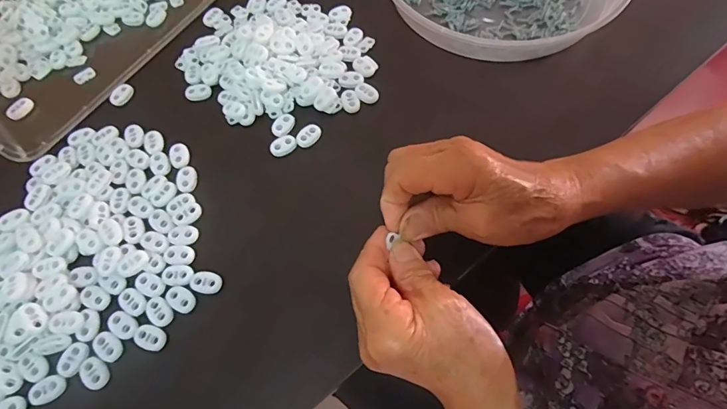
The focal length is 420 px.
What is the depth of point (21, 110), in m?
0.374
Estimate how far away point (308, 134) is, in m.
0.353
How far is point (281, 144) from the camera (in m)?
0.351
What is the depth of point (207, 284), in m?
0.304
